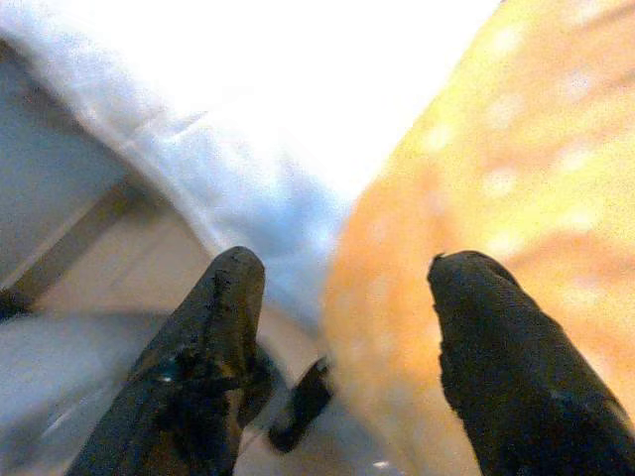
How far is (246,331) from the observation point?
8.0cm

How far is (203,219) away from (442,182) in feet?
0.62

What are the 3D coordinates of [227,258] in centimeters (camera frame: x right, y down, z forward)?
(-2.0, 0.5, 9.2)

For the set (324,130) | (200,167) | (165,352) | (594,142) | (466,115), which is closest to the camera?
(165,352)

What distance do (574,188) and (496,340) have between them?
10.6cm

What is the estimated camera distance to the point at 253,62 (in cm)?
25.9

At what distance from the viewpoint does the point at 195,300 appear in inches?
3.02

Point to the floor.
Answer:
(108, 267)

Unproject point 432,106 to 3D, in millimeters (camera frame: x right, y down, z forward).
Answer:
(55, -61, 191)

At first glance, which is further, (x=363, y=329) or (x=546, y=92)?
(x=363, y=329)

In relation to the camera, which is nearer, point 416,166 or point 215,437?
point 215,437

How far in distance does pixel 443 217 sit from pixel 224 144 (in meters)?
0.16

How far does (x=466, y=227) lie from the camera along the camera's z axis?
0.518 ft

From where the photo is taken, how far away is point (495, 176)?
0.535ft

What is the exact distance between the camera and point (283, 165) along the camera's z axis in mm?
232

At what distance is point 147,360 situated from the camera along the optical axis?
6.4 cm

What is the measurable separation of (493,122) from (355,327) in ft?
0.37

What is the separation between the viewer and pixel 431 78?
7.78 inches
